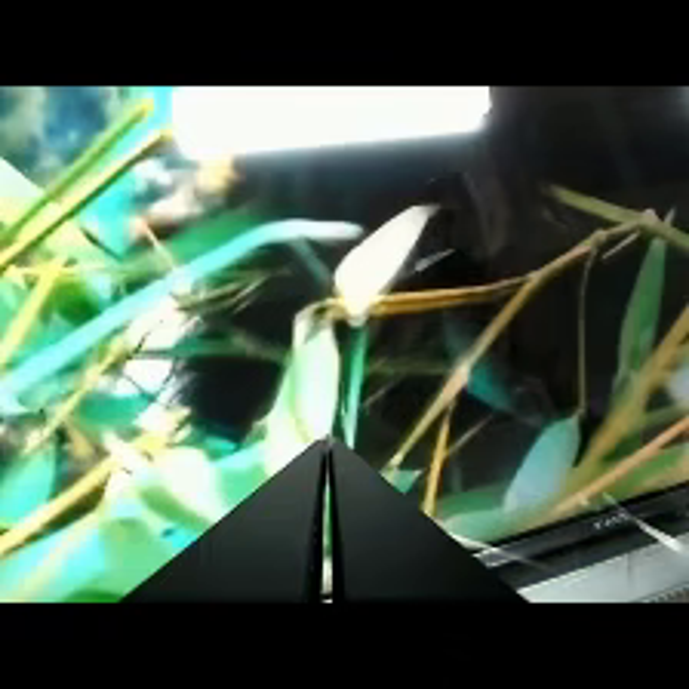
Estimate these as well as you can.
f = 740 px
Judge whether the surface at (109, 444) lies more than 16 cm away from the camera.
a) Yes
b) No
a
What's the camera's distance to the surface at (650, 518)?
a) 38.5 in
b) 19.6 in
b
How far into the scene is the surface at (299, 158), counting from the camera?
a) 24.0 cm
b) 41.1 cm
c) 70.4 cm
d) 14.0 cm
b
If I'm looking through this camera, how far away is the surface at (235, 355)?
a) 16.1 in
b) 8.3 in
a
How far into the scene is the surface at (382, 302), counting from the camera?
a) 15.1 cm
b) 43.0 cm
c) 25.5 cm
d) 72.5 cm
b
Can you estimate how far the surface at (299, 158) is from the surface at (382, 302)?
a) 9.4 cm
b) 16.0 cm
a
